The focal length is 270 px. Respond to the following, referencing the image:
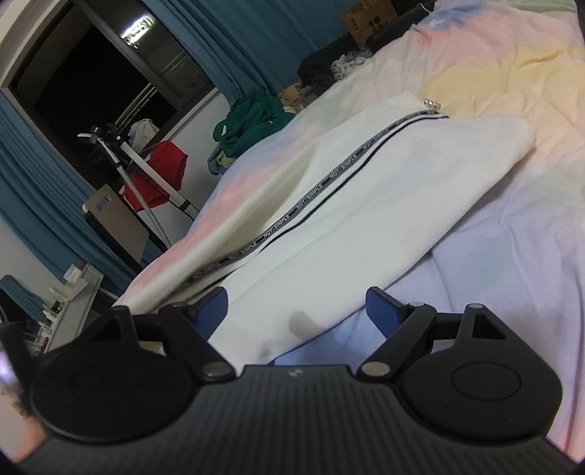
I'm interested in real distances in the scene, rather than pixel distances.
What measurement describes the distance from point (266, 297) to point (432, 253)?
0.156 m

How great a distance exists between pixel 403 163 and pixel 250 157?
401 millimetres

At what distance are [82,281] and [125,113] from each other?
1.276 metres

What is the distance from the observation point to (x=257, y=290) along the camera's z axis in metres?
0.263

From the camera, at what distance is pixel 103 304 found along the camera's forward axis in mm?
1782

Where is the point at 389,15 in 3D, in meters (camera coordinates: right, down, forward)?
(0.604, -1.391, 1.293)

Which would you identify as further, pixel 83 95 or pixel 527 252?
pixel 83 95

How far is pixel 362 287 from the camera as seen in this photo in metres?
0.217

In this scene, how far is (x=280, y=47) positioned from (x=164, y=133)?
966 millimetres

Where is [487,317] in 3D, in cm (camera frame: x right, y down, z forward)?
(6.4, 3.0, 7.2)

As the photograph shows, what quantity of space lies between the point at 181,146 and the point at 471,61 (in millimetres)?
1712

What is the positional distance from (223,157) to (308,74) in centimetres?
68.1

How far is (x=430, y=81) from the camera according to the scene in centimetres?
40.0

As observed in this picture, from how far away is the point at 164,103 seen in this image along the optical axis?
1663 mm

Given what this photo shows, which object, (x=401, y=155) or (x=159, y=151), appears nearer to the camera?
(x=401, y=155)

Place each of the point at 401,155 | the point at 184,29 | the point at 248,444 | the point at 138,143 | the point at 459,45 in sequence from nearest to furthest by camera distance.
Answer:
the point at 248,444, the point at 401,155, the point at 459,45, the point at 184,29, the point at 138,143

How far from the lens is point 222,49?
4.501ft

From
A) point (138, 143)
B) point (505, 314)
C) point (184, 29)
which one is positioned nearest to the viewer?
point (505, 314)

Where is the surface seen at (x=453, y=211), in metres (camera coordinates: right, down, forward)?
(0.132, -0.014, 0.202)

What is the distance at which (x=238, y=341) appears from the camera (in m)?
0.243

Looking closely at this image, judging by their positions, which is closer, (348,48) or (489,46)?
(489,46)

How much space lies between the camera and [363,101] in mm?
504

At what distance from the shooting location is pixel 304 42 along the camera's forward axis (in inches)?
60.37
